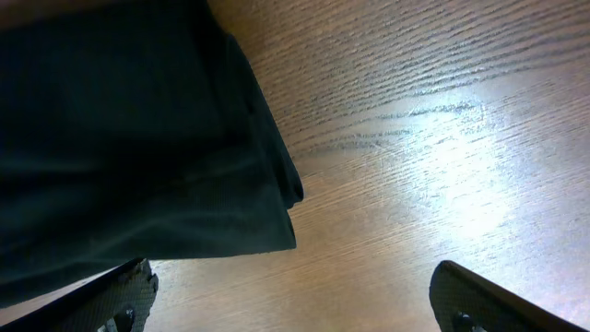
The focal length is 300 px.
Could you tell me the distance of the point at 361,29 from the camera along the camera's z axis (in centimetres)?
13.3

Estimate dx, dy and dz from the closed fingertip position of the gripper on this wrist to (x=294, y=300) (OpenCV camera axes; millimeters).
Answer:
(2, 73, 143)

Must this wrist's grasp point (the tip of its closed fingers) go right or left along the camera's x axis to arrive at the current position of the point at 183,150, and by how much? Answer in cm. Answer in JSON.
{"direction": "left", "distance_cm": 5.7}

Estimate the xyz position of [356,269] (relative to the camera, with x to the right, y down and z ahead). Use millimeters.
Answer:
(48, 78, 223)

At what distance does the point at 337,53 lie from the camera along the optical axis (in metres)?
0.14

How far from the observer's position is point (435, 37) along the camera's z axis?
0.447ft

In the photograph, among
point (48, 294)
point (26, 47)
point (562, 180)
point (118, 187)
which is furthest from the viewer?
point (48, 294)

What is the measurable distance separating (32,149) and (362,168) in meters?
0.17

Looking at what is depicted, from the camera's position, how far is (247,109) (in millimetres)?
146

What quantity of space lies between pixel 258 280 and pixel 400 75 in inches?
6.69

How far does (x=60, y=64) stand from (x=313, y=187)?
138 mm

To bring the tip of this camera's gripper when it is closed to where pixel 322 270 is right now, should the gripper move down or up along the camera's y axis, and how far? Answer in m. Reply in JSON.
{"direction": "down", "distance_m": 0.043}

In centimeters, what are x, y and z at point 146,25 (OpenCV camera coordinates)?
(-6.1, -5.8, 12.4)

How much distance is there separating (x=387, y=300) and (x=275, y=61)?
0.21 meters

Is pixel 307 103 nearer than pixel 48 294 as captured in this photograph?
Yes

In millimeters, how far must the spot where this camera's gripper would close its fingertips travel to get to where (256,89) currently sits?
87

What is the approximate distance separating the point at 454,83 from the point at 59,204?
0.731 feet

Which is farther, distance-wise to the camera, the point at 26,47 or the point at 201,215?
the point at 201,215

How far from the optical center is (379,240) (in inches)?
8.15

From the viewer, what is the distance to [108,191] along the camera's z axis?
6.52 inches

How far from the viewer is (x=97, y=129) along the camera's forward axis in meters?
0.15

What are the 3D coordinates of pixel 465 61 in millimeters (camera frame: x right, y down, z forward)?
(83, -50, 143)

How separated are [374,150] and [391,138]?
0.01 meters

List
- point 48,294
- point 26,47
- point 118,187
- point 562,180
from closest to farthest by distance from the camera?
point 26,47 → point 118,187 → point 562,180 → point 48,294

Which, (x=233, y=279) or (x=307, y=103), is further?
(x=233, y=279)

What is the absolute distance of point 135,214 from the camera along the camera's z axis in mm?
167

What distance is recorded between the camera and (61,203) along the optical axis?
0.548ft
